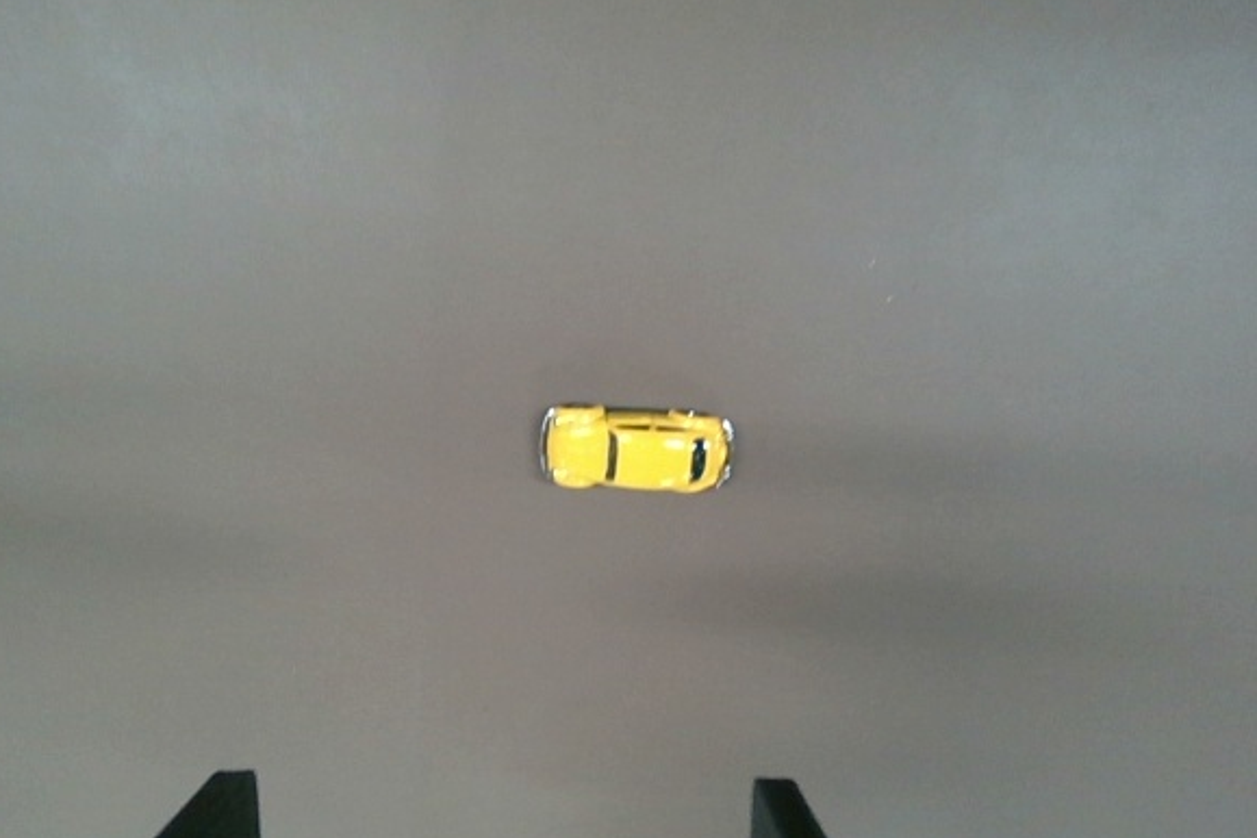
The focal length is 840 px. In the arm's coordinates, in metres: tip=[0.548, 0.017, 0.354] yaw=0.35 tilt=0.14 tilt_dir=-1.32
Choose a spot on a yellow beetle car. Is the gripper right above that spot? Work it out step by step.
Yellow beetle car: pixel (632, 448)
Going straight down, the gripper lands at: (550, 445)
Error right in the image ≈ 0.047 m
Error up in the image ≈ 0.001 m
Image right, in the arm's axes = (cos(yaw), sin(yaw)) = (cos(0.35), sin(0.35)) = (0.939, 0.343)
Image up, in the arm's axes = (-sin(yaw), cos(yaw)) = (-0.343, 0.939)
Move = error right × image right + error up × image up = 0.047 × (0.939, 0.343) + 0.001 × (-0.343, 0.939) = (0.044, 0.017) m
Goal = tip + move = (0.548, 0.017) + (0.044, 0.017) = (0.592, 0.034) m
Distance to move = √(0.044² + 0.017²) = 0.047 m
Lined up (within 0.02 m)? 0.047 ≥ 0.02, so no
